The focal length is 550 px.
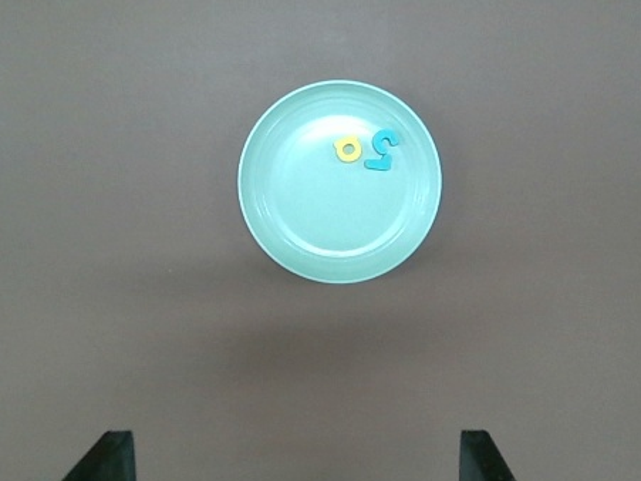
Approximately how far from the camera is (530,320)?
1.938 feet

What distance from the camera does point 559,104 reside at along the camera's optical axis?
55.1 centimetres

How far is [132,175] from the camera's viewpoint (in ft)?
1.818

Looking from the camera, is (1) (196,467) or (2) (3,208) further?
(1) (196,467)

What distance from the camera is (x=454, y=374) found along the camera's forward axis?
599 mm

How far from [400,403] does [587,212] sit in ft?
0.939

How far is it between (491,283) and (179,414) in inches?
14.29

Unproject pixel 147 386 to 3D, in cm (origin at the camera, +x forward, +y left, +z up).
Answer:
(59.3, 18.5, -15.6)

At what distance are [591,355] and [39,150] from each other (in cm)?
61.9

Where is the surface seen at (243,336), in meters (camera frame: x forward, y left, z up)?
(0.586, 0.081, -0.101)

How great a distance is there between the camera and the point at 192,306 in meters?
0.579

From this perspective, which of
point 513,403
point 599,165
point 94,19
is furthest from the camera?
point 513,403

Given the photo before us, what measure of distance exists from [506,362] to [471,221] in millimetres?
162

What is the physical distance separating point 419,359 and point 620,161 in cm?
29.6

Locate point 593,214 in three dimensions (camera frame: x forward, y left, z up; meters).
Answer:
(0.572, -0.288, 0.028)

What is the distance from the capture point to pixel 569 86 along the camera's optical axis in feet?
1.799

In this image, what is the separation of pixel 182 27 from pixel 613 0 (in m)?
0.426

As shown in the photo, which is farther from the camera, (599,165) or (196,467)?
(196,467)

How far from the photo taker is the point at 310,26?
533 millimetres

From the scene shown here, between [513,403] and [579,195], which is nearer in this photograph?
[579,195]

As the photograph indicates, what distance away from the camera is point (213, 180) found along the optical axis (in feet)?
1.827

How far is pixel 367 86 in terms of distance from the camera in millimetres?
515

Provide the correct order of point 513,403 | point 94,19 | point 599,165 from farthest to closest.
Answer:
point 513,403, point 599,165, point 94,19
